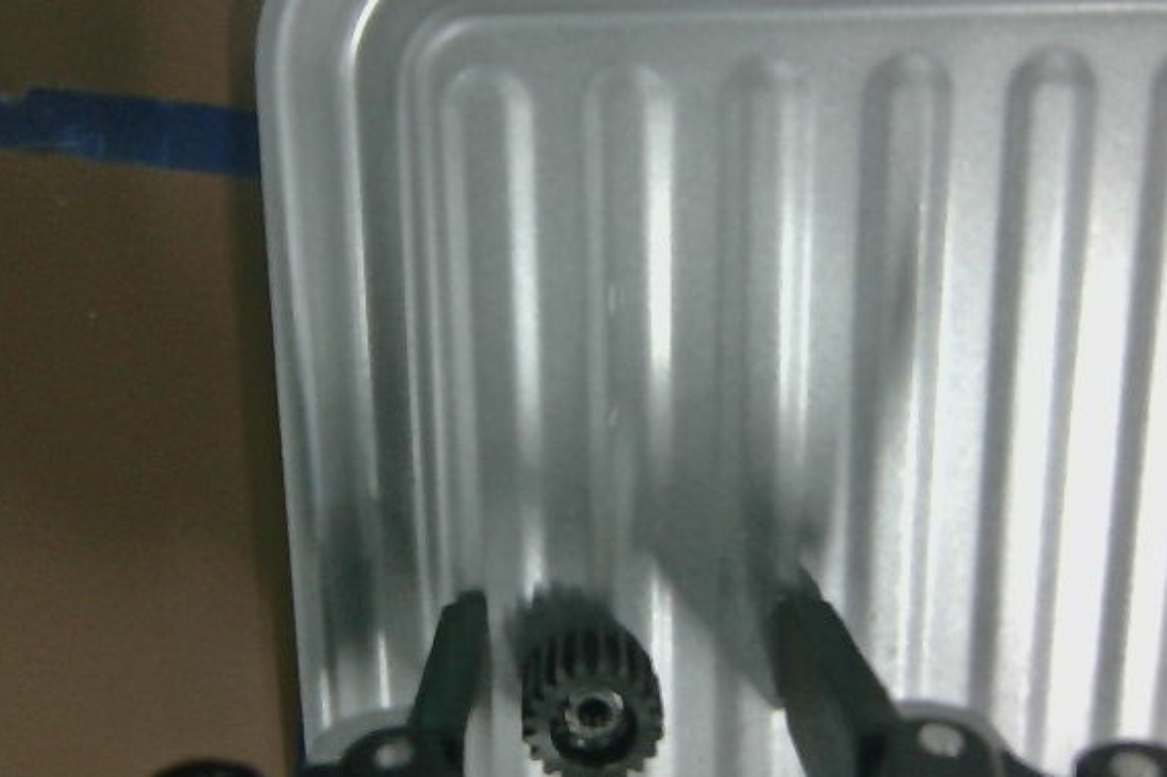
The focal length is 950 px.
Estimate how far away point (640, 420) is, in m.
0.149
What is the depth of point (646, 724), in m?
0.144
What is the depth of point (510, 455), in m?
0.150
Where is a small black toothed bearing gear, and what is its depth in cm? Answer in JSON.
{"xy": [590, 708], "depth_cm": 14.9}
